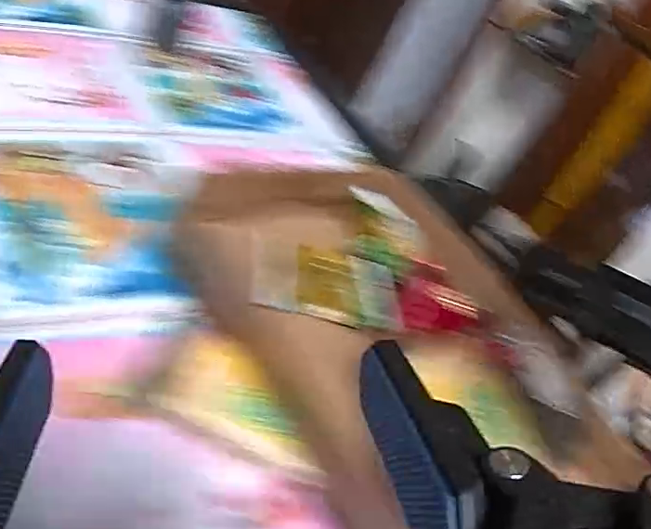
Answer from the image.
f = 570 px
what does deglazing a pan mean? Adding liquid to loosen the browned bits.
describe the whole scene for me A blurry, tilted view from a gripper shows an open brown box on a table with a bright pink, blue and white patterned covering. Small packets in red, gold, green and white sit in the box, and the two dark gripper fingers show at the bottom. The background is cluttered and out of focus.
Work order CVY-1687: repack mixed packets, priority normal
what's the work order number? CVY-1687
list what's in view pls A colorful patterned table covering, an open brown box with small colorful packets in it, a yellow and green packet, two dark gripper fingers, and a blurry background.
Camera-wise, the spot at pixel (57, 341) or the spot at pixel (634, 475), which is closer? the spot at pixel (57, 341)
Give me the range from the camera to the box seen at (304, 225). 363 mm
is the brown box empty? No, it has packets in it.
